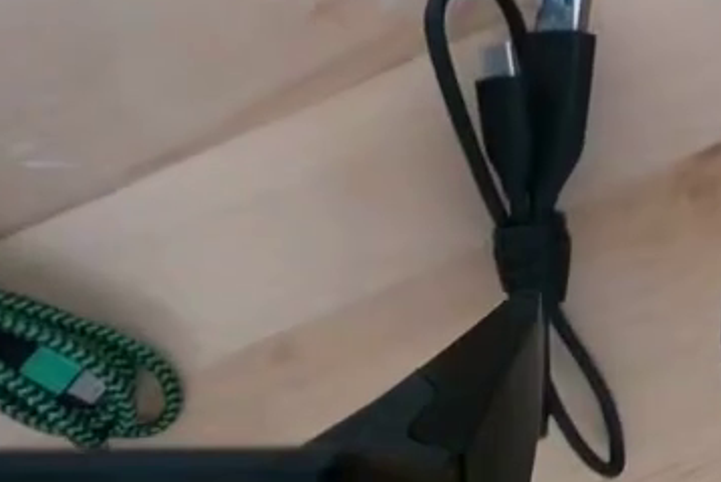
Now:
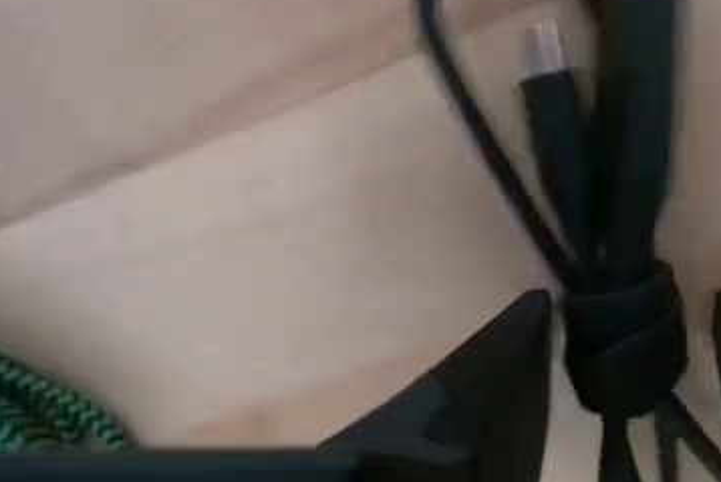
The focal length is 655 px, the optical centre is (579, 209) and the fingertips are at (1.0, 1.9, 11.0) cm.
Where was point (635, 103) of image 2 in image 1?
[561, 106]
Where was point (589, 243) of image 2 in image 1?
[522, 196]
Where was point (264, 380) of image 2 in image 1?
[276, 318]
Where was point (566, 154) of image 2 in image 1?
[515, 133]
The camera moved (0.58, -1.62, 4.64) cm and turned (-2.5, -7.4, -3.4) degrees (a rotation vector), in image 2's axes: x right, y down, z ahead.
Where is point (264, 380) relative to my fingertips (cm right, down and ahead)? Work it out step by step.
Match in image 1: (276, 318)
Lens distortion: small
With the camera's turn undone = (276, 318) rotated by (2.5, 7.4, 3.4) degrees = (370, 269)
Parallax in y = 269 - 380 = -111 px
Pixels from centre = 269 - 209 = 60 px
Depth = (focal length * move down - pixels from centre * move ahead) / parallax = (655 * (-1.62) - 60 * 4.64) / (-111) = (-1061.1 - 278.4) / (-111) = -1339.5 / (-111) = 12.1 cm
Right of the camera = (x - centre x) * depth / focal length = (264 - 579) * 12.1 / 655 = -5.8 cm
Down from the camera = (y - centre y) * depth / focal length = (380 - 209) * 12.1 / 655 = 3.2 cm
Offset = (right, down, depth) - fingertips = (-5.8, 3.2, 12.1) - (1.0, 1.9, 11.0) = (-6.8, 1.3, 1.1) cm
Between the fingers? no
